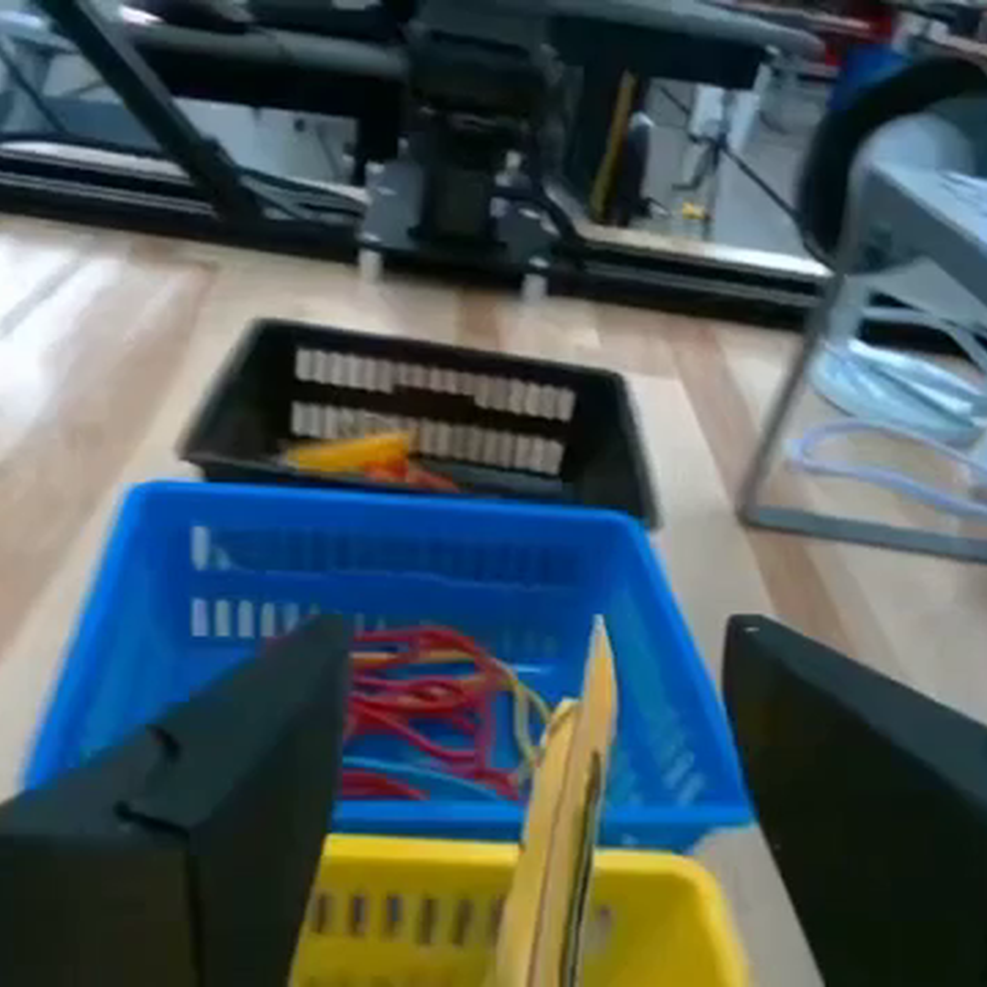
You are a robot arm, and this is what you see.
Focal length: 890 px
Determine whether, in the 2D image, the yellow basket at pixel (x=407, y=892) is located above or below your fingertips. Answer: Below
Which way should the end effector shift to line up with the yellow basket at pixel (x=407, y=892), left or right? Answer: Left
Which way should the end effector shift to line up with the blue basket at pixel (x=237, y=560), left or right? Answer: Left
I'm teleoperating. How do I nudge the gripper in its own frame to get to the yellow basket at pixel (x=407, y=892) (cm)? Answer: 1.9 centimetres to the left; 7.4 centimetres down; 3.6 centimetres forward
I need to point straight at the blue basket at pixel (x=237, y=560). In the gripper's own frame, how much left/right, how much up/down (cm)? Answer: 7.6 centimetres to the left; 5.8 centimetres down
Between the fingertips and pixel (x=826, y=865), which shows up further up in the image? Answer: The fingertips
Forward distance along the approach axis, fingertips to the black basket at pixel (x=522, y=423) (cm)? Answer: About 27.2 centimetres
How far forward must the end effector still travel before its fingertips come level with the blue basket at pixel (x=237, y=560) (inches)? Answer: About 5.9 inches
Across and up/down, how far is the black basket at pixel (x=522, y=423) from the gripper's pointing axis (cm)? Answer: 1.8 centimetres to the right; 4.9 centimetres down
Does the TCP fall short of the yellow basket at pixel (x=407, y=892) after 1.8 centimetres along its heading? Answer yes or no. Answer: Yes
